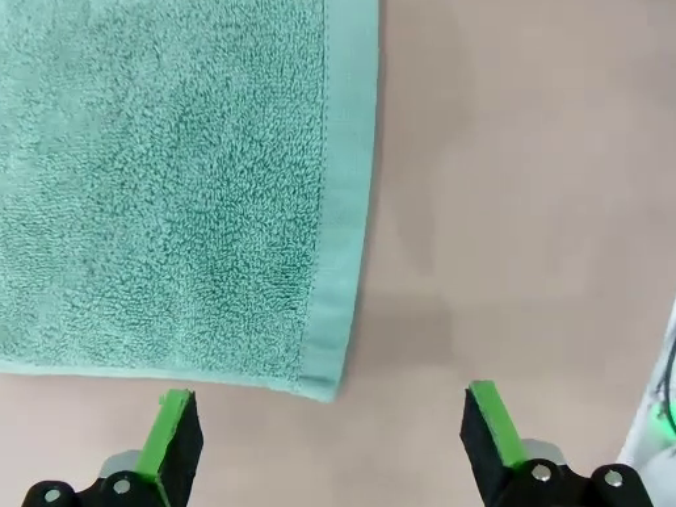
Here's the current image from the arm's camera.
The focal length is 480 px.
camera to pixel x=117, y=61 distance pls The camera is 14.9 cm from pixel x=117, y=61.
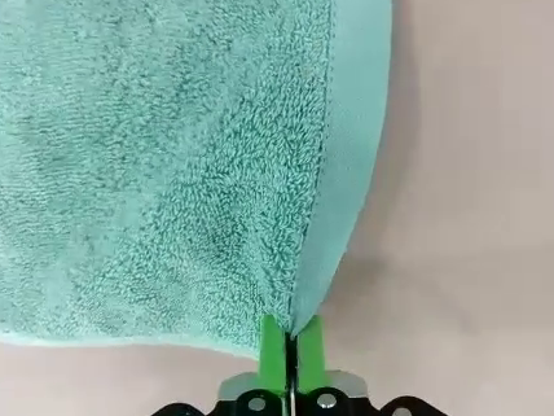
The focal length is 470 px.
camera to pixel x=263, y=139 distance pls The camera is 14.7 cm from pixel x=263, y=139.
